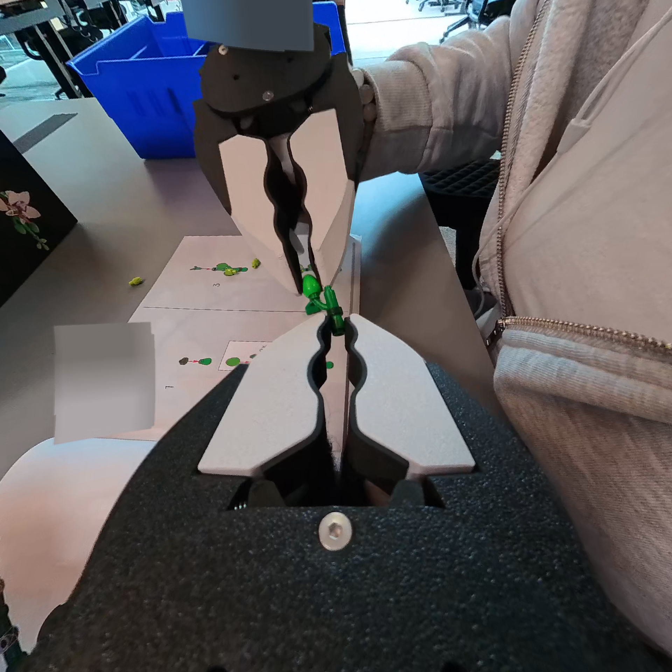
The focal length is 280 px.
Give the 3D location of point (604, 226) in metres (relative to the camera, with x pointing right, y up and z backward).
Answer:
(0.113, 0.046, -0.119)

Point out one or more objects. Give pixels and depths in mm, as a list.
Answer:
- black box (21, 218): 250 mm
- instruction booklet (218, 327): 211 mm
- blue bin (145, 91): 314 mm

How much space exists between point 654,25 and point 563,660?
23.1 cm

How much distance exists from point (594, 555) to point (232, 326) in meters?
0.23

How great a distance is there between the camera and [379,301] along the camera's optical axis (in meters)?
0.22

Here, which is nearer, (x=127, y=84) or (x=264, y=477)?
(x=264, y=477)

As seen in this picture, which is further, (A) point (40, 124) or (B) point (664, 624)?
(A) point (40, 124)

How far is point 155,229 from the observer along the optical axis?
292 millimetres

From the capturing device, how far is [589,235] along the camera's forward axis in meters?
0.12

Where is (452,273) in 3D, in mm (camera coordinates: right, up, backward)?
(96, 51, -232)

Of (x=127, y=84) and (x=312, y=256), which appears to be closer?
(x=312, y=256)

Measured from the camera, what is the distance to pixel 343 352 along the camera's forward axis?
192mm

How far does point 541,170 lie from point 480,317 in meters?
0.11

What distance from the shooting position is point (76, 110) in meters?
0.53

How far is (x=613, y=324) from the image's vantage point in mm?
107

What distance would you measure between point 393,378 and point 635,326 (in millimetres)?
90

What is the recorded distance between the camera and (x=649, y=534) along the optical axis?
0.317 ft

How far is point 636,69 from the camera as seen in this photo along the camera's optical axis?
124 mm
